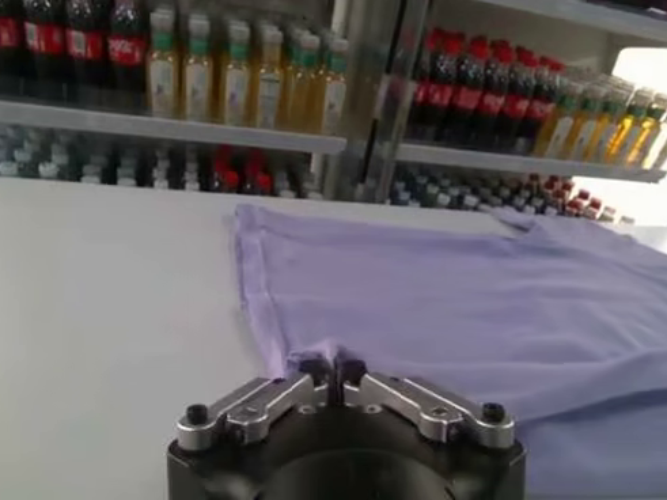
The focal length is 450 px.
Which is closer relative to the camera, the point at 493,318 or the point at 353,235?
the point at 493,318

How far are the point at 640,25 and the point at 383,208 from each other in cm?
100.6

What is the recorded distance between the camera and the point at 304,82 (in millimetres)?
960

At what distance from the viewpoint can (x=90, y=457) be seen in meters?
0.198

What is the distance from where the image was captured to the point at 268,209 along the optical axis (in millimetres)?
453

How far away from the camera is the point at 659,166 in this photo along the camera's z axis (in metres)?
1.338

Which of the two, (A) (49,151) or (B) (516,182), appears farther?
(B) (516,182)

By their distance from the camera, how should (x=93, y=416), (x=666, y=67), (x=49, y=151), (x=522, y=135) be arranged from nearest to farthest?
(x=93, y=416), (x=49, y=151), (x=522, y=135), (x=666, y=67)

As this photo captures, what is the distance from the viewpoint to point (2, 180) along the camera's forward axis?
1.302 ft

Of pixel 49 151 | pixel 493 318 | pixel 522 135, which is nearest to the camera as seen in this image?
pixel 493 318

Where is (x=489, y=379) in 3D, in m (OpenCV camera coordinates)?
(0.098, 0.082, 0.288)

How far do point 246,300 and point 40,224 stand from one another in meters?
0.187

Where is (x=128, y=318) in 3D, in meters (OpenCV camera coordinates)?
(-0.133, 0.044, 0.280)

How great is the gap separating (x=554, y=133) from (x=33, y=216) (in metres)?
1.199

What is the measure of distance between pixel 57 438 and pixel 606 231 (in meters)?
0.637

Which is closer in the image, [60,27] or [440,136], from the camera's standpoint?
[60,27]

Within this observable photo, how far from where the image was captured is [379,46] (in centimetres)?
90.1

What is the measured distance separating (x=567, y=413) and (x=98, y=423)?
280 mm

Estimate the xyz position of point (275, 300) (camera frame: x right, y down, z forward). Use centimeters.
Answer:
(-4.3, 3.7, 32.8)

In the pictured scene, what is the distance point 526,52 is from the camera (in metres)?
1.214

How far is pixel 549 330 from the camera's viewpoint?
0.372 metres

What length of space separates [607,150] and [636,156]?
0.326 ft

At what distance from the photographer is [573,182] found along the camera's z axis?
1611mm
